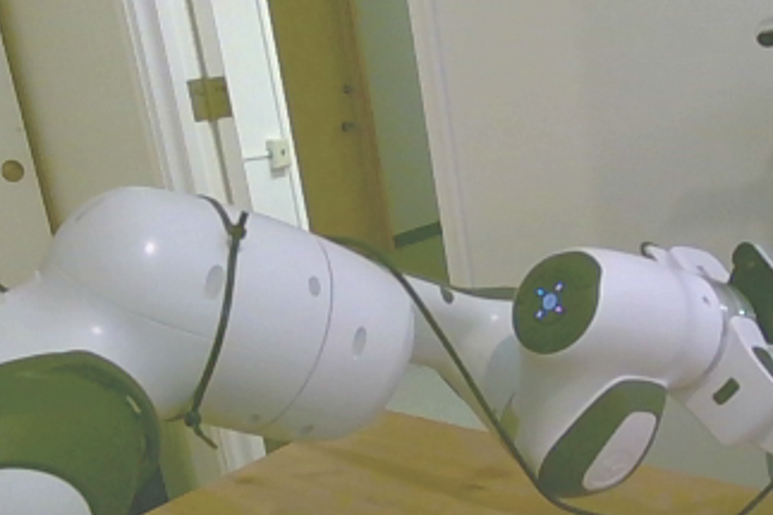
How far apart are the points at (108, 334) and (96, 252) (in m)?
0.035
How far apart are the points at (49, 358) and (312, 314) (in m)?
0.119
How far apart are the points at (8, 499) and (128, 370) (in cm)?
8.2
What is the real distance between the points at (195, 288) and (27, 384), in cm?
8.1
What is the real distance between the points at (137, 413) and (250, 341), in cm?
6.0
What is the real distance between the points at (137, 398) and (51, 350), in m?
0.037
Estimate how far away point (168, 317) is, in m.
0.397
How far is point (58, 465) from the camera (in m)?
0.335
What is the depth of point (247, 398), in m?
0.431
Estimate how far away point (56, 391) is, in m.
0.346
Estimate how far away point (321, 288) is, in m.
0.447
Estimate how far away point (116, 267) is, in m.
0.390
